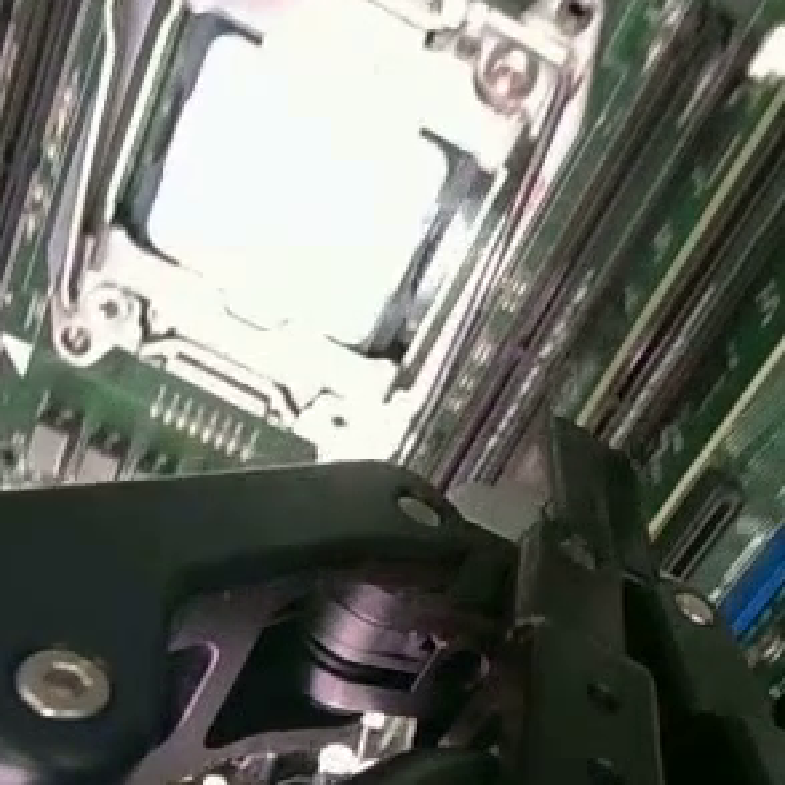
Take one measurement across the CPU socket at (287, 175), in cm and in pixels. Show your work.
True size ≈ 7.7 cm
Endpoints: (87, 125), (525, 235)
Size in pixels = √((525 - 87)² + (235 - 125)²) = 452 px
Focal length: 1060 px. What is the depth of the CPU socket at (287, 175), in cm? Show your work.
Distance = focal length · true size / size in pixels = 1060 · 7.7 / 452 = 18.1 cm
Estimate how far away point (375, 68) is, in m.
0.170
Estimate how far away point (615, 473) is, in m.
0.159
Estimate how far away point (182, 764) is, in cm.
9.7
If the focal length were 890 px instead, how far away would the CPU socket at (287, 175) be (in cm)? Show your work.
Distance = focal length · true size / size in pixels = 890 · 7.7 / 452 = 15.2 cm
